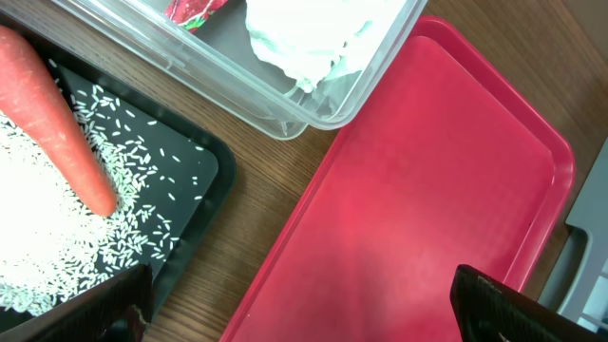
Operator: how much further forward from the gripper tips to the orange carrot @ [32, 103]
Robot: 11.4 cm
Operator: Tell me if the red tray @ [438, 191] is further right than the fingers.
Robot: yes
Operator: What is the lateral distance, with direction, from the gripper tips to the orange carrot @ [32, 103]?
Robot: left by 16.5 cm
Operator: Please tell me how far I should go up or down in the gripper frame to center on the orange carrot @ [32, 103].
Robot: up by 2.8 cm
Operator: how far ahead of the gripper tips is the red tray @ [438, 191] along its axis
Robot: 21.5 cm
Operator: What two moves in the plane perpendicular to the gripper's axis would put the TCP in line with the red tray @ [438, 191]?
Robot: right by 14.3 cm, down by 9.0 cm
